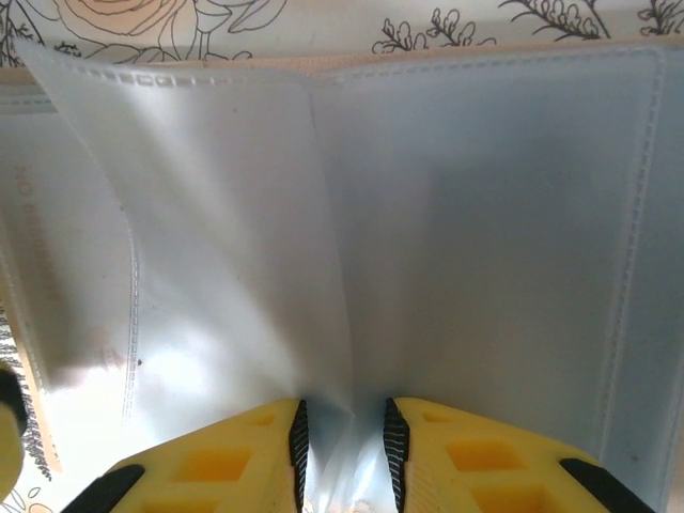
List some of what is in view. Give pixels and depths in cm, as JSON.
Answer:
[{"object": "card holder", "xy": [480, 213], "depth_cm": 7.7}]

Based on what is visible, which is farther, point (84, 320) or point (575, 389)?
point (84, 320)

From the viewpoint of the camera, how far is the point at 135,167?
0.286 ft

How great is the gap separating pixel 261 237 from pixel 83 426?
0.083 metres

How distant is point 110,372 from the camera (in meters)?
0.108

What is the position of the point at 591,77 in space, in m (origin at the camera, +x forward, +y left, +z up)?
(0.068, -0.041, 0.030)

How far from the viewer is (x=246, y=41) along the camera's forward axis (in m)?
0.082

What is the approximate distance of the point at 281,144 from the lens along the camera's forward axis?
0.269 ft

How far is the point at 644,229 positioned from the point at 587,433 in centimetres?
4.3

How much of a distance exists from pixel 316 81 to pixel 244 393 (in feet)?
0.231

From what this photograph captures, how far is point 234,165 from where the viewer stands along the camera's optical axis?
83mm

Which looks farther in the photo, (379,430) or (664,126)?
(379,430)

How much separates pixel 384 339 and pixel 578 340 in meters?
0.038

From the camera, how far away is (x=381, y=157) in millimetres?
79

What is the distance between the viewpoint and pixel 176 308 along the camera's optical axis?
95 mm

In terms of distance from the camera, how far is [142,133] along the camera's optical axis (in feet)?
0.274

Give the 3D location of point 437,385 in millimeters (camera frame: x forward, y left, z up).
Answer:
(89, -20, -27)
